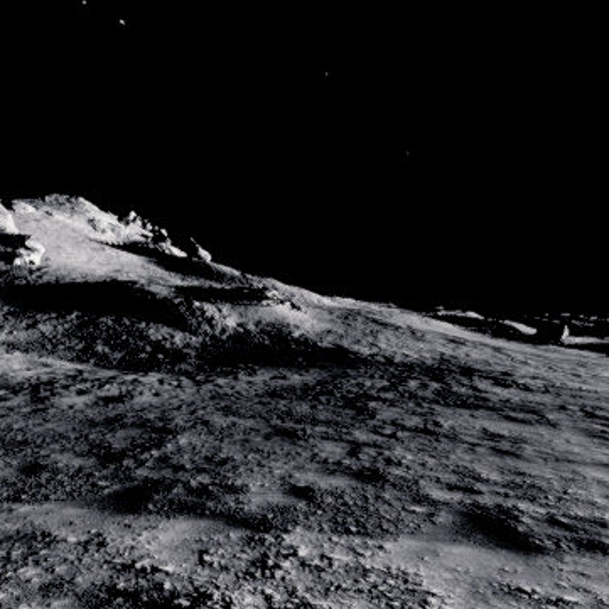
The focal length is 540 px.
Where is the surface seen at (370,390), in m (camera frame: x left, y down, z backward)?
(-2.25, 2.92, -17.50)

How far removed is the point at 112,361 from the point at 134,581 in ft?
84.5

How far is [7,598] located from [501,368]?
2612 centimetres

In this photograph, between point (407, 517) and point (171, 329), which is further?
point (171, 329)

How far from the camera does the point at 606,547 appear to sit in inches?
170

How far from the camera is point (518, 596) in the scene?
3.32 m

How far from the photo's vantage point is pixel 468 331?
219 ft

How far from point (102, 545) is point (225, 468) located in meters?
3.15

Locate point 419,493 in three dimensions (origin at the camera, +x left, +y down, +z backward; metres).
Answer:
(-1.38, 2.27, -6.12)

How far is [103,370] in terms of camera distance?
25.5m

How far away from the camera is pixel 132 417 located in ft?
40.8

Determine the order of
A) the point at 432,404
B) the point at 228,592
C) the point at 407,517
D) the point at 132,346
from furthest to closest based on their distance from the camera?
the point at 132,346
the point at 432,404
the point at 407,517
the point at 228,592

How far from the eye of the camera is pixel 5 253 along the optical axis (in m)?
55.5

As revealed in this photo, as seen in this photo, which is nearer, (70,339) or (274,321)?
(70,339)

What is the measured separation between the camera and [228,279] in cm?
7773

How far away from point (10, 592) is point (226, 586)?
4.70ft

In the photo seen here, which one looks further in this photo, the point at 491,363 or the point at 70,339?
the point at 70,339

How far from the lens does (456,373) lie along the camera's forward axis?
942 inches

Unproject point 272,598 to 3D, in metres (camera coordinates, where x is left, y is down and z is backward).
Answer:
(0.20, 1.94, -3.43)

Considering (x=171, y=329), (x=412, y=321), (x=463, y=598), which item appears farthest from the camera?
(x=412, y=321)

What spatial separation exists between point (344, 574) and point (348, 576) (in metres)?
0.04

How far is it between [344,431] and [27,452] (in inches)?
215

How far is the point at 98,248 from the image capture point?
77.5 m
